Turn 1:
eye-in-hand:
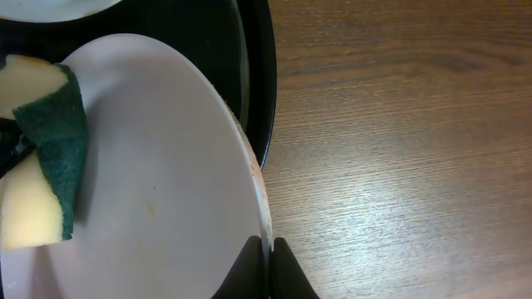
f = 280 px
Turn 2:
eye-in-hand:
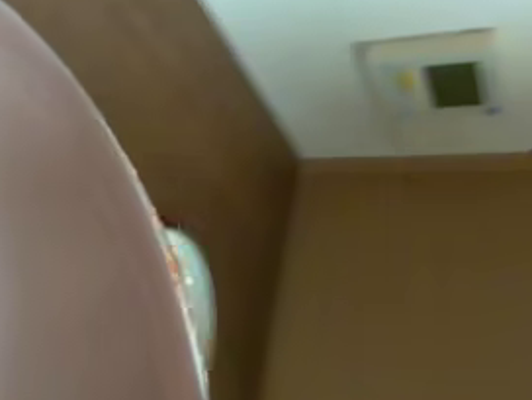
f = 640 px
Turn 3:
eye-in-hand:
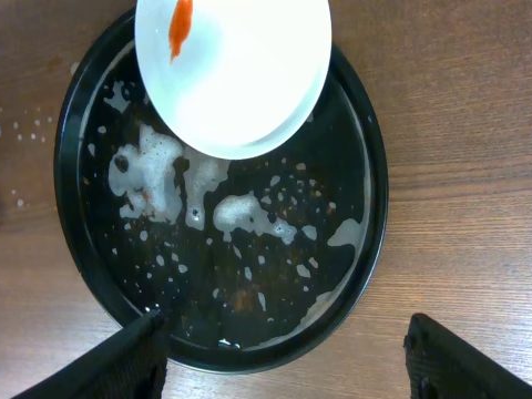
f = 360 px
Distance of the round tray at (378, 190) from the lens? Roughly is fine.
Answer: 28 cm
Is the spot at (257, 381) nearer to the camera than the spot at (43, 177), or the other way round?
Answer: the spot at (257, 381)
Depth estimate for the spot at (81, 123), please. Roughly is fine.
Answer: 41 cm
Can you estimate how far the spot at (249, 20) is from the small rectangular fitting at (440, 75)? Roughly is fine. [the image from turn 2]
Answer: 21 cm
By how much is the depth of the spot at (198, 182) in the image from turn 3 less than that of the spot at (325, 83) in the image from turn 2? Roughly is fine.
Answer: 37 cm
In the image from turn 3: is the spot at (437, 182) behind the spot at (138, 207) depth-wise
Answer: no
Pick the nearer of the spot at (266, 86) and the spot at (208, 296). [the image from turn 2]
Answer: the spot at (208, 296)
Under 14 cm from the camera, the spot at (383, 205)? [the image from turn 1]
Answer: no
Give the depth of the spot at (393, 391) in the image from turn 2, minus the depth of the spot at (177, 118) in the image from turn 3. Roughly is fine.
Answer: 37 cm
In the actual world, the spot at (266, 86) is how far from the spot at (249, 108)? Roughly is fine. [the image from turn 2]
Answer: 3 cm
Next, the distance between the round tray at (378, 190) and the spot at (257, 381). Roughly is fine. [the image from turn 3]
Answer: 23 cm
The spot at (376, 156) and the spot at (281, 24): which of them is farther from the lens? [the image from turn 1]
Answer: the spot at (376, 156)
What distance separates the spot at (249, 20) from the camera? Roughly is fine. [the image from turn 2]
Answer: 65 cm
